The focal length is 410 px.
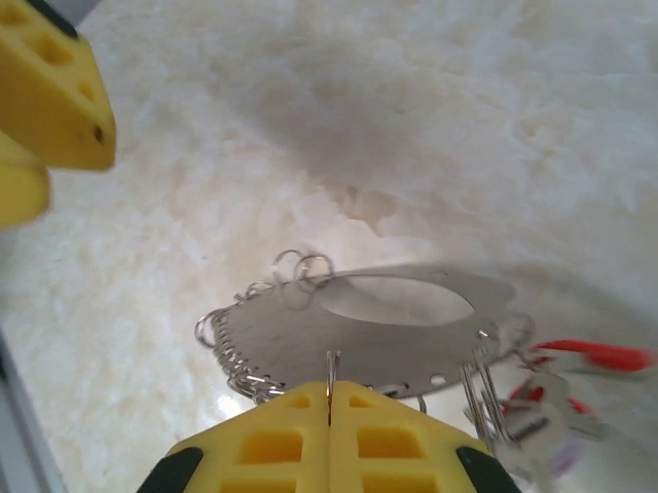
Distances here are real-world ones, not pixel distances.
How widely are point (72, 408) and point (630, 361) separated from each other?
350mm

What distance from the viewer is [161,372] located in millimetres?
277

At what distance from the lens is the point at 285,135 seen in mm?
318

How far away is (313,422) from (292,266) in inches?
7.95

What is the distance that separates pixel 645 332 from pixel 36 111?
9.93 inches

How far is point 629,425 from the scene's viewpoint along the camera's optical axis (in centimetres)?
17.9

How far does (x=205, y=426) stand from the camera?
0.822 feet

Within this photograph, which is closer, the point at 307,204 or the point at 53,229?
the point at 307,204

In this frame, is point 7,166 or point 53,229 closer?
point 7,166

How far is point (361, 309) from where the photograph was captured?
243 millimetres

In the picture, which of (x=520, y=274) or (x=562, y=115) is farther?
(x=562, y=115)

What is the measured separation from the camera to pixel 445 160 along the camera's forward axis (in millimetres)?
260

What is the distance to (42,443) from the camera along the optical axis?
0.29 m

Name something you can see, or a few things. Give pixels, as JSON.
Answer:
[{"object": "keyring", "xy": [350, 338]}]

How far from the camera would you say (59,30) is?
0.11m

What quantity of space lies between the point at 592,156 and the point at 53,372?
403 millimetres

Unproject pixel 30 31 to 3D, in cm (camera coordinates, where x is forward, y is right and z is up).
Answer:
(10.4, -7.8, 5.7)

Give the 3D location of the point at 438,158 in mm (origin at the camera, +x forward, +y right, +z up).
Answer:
(262, 71, 60)
